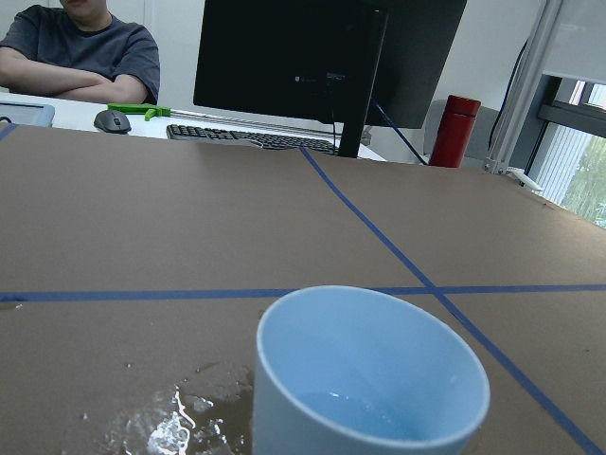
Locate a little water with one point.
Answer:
[360,417]

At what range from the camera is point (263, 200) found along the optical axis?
0.491 m

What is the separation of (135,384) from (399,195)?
449 mm

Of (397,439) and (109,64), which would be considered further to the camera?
(109,64)

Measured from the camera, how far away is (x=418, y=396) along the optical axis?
0.171m

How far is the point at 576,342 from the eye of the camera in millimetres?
338

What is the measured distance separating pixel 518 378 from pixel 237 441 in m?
0.190

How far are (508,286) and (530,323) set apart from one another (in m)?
0.059

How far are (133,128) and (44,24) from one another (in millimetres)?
642

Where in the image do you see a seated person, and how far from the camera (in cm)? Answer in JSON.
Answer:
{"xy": [80, 52], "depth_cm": 137.6}

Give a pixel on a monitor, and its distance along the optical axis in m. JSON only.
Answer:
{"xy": [322, 56], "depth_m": 0.795}

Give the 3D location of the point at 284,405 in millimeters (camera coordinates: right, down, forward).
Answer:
(-5, 50, 121)

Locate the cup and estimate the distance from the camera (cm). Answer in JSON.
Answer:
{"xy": [370, 379], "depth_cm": 18.5}

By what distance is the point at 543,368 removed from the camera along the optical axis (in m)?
0.300

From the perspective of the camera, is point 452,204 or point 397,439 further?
point 452,204

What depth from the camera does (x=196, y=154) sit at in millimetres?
604

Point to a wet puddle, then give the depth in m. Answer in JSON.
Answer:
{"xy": [170, 427], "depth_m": 0.204}

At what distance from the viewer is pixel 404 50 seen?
0.875 m

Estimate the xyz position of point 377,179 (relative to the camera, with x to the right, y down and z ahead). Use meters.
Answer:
(0.110, -0.069, 0.649)

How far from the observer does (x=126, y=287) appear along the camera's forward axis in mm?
297

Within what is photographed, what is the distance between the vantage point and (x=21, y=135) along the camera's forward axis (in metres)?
0.540

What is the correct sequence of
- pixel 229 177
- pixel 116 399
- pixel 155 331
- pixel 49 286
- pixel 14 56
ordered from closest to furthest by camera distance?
1. pixel 116 399
2. pixel 155 331
3. pixel 49 286
4. pixel 229 177
5. pixel 14 56
